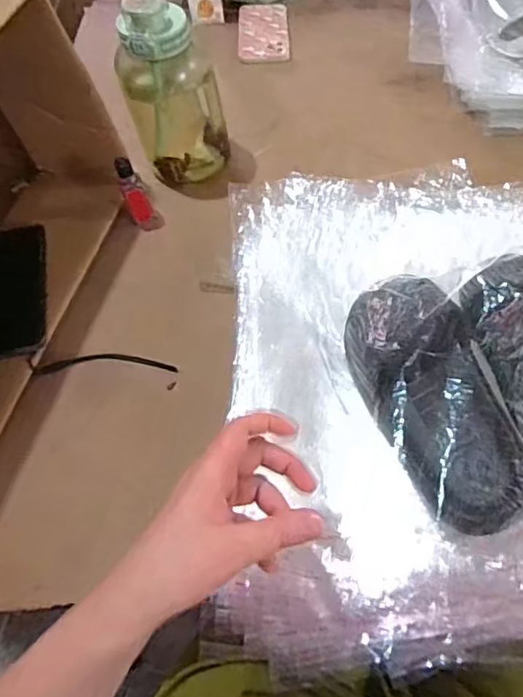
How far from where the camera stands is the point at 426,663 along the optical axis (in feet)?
1.384

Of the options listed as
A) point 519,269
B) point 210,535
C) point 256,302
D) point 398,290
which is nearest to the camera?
point 210,535

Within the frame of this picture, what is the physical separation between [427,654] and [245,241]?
42.6 cm

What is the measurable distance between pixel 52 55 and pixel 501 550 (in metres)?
0.658

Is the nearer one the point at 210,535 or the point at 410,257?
the point at 210,535

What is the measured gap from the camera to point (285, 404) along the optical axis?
526 mm

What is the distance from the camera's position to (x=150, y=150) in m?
0.729

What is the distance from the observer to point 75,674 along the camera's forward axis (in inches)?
13.53

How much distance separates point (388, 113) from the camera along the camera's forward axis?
2.538ft

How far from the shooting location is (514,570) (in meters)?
0.410

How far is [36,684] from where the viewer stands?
0.353 metres

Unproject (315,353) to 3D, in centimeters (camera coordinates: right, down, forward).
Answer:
(5.8, 0.1, 54.7)

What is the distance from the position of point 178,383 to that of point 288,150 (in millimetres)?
380

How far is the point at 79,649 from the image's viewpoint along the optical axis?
34.7cm

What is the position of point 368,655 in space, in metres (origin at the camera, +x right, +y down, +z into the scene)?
(0.083, 0.224, 0.423)

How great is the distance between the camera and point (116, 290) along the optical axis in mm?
671

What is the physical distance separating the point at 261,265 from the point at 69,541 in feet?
1.031

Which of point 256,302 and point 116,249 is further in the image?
point 116,249

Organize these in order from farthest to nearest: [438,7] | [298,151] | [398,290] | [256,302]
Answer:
1. [438,7]
2. [298,151]
3. [256,302]
4. [398,290]

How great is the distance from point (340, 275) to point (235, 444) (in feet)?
0.930

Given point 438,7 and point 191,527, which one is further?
point 438,7

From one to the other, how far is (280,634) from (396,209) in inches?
17.38

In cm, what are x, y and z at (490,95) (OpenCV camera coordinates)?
(33.1, -36.7, 72.1)
